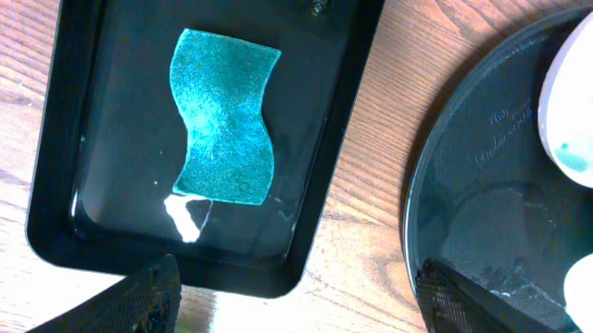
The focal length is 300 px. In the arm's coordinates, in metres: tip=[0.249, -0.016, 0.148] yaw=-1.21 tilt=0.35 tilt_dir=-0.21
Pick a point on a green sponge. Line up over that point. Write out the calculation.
Green sponge: pixel (220, 65)
Going straight down, the gripper lands at: (263, 183)
Error right in the picture ~ -0.028 m
Error up in the picture ~ 0.082 m
Picture right, in the arm's axes = (cos(yaw), sin(yaw)) = (cos(-1.21), sin(-1.21)) = (0.353, -0.936)
Picture up, in the arm's axes = (-sin(yaw), cos(yaw)) = (0.936, 0.353)
Move = error right * picture right + error up * picture up = -0.028 * (0.353, -0.936) + 0.082 * (0.936, 0.353) = (0.067, 0.055) m
Goal = tip + move = (0.249, -0.016) + (0.067, 0.055) = (0.316, 0.039) m
Length of the move = sqrt(0.067**2 + 0.055**2) = 0.087 m
Lined up already (within 0.02 m)? 0.087 >= 0.02, so no
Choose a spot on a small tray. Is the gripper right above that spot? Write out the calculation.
Small tray: pixel (498, 217)
Going straight down, the gripper lands at: (263, 183)
Error right in the picture ~ 0.232 m
Error up in the picture ~ -0.047 m
Picture right, in the arm's axes = (cos(yaw), sin(yaw)) = (cos(-1.21), sin(-1.21)) = (0.353, -0.936)
Picture up, in the arm's axes = (-sin(yaw), cos(yaw)) = (0.936, 0.353)
Move = error right * picture right + error up * picture up = 0.232 * (0.353, -0.936) + (-0.047) * (0.936, 0.353) = (0.038, -0.234) m
Goal = tip + move = (0.249, -0.016) + (0.038, -0.234) = (0.287, -0.250) m
Length of the move = sqrt(0.038**2 + (-0.234)**2) = 0.237 m
Lined up (within 0.02 m)? 0.237 >= 0.02, so no
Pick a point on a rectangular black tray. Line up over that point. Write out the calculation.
Rectangular black tray: pixel (112, 154)
Going straight down, the gripper lands at: (263, 183)
Error right in the picture ~ -0.110 m
Error up in the picture ~ 0.019 m
Picture right, in the arm's axes = (cos(yaw), sin(yaw)) = (cos(-1.21), sin(-1.21)) = (0.353, -0.936)
Picture up, in the arm's axes = (-sin(yaw), cos(yaw)) = (0.936, 0.353)
Move = error right * picture right + error up * picture up = -0.110 * (0.353, -0.936) + 0.019 * (0.936, 0.353) = (-0.021, 0.110) m
Goal = tip + move = (0.249, -0.016) + (-0.021, 0.110) = (0.228, 0.094) m
Length of the move = sqrt((-0.021)**2 + 0.110**2) = 0.112 m
Lined up already (within 0.02 m)? 0.112 >= 0.02, so no
